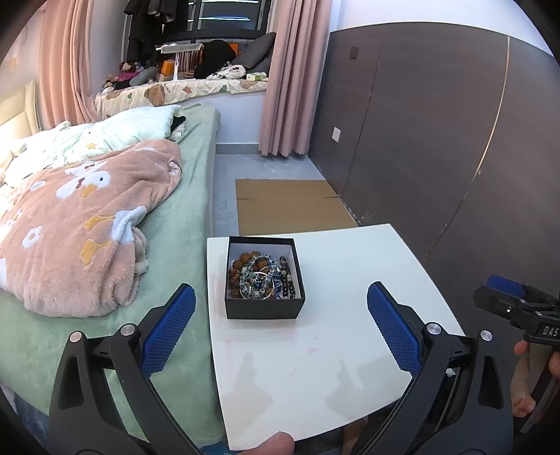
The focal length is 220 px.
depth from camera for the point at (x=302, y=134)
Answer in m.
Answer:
1.711 metres from the camera.
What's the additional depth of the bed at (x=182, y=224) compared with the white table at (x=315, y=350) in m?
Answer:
Just about 0.165 metres.
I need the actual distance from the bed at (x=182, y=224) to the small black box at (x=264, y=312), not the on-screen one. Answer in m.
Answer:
About 0.272 metres.
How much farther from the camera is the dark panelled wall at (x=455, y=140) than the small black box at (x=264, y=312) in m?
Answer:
That's about 0.273 metres.
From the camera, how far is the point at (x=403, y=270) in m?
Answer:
About 0.404 metres from the camera.
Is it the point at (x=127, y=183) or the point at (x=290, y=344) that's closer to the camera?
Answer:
The point at (x=290, y=344), it seems.
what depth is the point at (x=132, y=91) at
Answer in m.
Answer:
The camera is 1.185 metres from the point at (x=132, y=91).
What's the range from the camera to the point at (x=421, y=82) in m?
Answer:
Approximately 0.637 metres.
